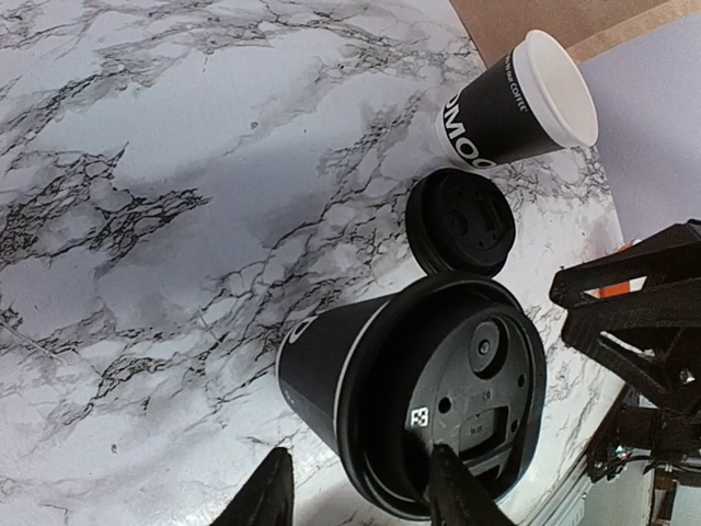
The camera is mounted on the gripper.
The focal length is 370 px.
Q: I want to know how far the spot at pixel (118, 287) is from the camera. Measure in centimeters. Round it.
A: 16 centimeters
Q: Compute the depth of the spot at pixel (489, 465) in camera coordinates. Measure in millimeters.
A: 106 millimeters
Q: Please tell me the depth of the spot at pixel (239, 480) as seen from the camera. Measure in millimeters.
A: 179 millimeters
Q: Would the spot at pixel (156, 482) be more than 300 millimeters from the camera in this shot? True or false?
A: false
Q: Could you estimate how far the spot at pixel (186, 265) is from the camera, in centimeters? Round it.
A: 18 centimeters
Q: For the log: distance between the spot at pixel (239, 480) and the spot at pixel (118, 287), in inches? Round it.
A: 5 inches
